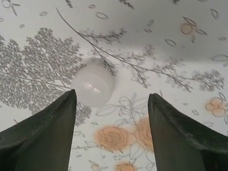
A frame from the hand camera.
Guess how far the whitish bottle cap at (93,81) is from the lens. Use inches. Roughly is fine. Answer in a sentence. In camera coordinates, the whitish bottle cap at (93,81) has a depth of 7 inches.
left or right for the whitish bottle cap at (93,81)
Answer in a sentence. In this image, the whitish bottle cap at (93,81) sits on the gripper's left.
